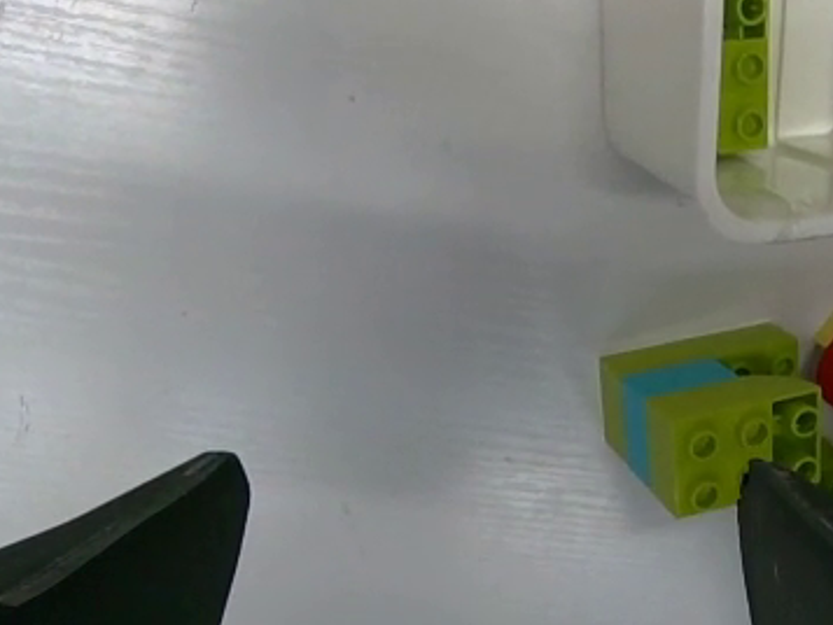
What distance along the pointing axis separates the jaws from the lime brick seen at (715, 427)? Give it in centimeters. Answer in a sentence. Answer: Along the tool axis, the lime brick seen at (715, 427) sits beyond the tool tip by 7.0 cm.
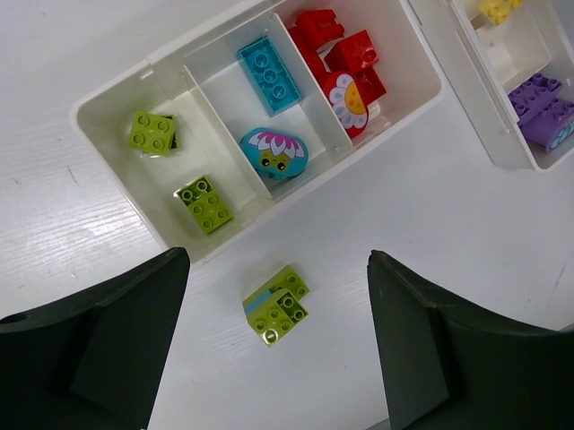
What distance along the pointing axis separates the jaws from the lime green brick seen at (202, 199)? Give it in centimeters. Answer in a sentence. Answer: Along the tool axis, the lime green brick seen at (202, 199) sits beyond the tool tip by 14.0 cm.
